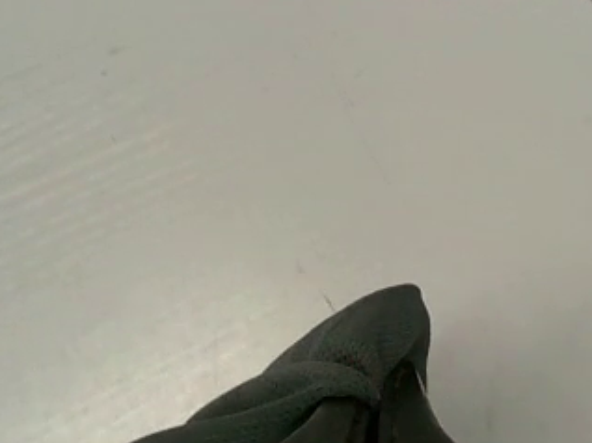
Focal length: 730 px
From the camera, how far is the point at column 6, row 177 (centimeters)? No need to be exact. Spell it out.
thirty centimetres
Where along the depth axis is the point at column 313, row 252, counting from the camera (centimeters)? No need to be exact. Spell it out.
twenty-nine centimetres
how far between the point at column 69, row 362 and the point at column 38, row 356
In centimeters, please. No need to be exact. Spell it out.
one centimetre
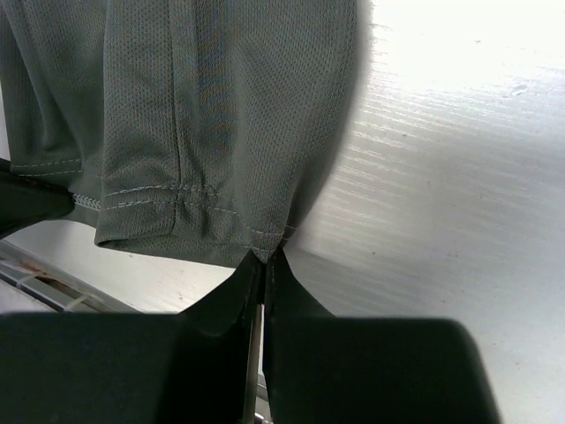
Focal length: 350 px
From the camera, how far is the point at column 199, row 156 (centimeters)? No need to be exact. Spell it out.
fifteen centimetres
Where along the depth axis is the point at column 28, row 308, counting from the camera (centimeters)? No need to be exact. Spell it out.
twenty-six centimetres
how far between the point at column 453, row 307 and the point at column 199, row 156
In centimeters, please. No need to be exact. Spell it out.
twelve centimetres
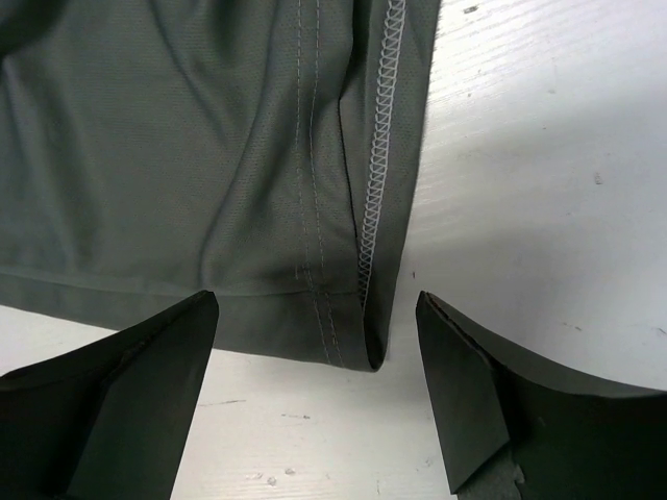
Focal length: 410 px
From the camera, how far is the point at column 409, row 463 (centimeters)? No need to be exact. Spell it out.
twenty-one centimetres
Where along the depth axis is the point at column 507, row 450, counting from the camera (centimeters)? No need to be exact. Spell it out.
seven centimetres
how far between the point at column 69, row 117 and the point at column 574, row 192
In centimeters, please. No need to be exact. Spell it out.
twenty-two centimetres
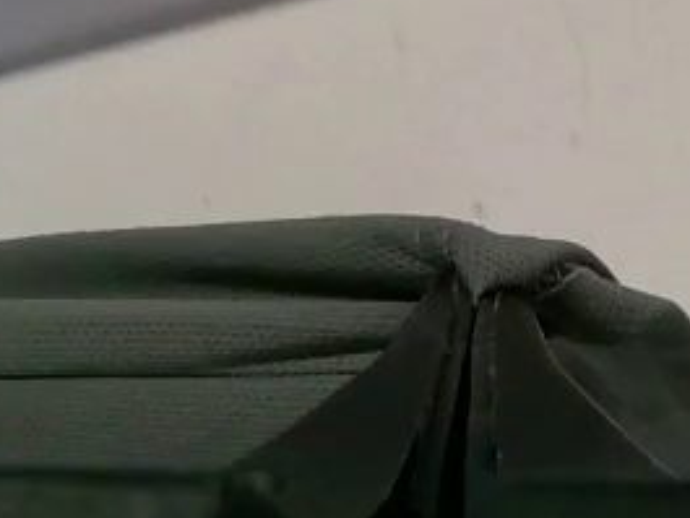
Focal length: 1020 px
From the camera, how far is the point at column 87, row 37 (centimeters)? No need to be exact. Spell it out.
eighty-seven centimetres
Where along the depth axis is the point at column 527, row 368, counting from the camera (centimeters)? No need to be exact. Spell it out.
ten centimetres
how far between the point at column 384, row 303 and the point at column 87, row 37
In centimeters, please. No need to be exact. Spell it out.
seventy-four centimetres
